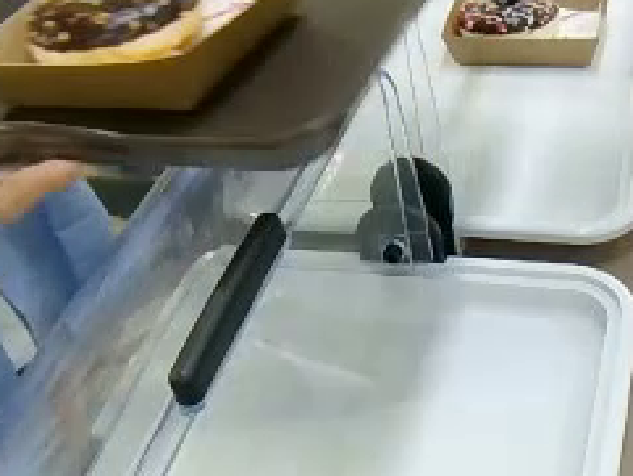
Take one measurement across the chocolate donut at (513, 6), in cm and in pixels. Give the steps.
Actual size ~ 8.9 cm
Edges: (460, 10), (558, 10)
Apparent size = 558 - 460 = 98 px
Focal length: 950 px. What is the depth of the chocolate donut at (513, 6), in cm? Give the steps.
Distance from the camera = focal length * actual size / apparent size = 950 * 8.9 / 98 = 86.3 cm
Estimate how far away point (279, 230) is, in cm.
37.3
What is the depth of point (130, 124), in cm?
39.2
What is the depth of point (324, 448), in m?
0.541
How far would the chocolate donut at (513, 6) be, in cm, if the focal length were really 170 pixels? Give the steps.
Distance from the camera = focal length * actual size / apparent size = 170 * 8.9 / 98 = 15.4 cm
